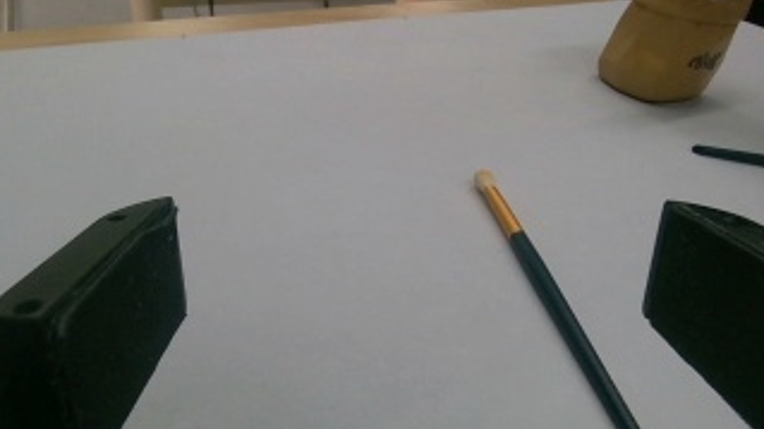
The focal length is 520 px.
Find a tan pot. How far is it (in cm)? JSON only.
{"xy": [662, 53], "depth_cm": 35.2}
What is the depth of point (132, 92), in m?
0.308
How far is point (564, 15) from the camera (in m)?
0.526
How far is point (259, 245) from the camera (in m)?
0.216
